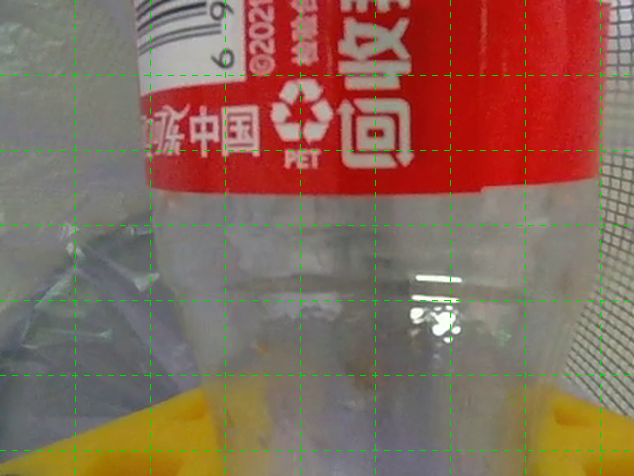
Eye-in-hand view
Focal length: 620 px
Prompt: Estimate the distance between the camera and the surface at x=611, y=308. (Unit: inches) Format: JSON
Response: {"value_in": 13.3}

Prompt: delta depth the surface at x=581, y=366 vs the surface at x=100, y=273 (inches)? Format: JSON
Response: {"value_in": 1.7}

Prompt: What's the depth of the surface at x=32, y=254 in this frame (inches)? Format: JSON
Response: {"value_in": 10.0}

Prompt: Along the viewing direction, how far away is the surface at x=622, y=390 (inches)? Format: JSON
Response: {"value_in": 12.7}

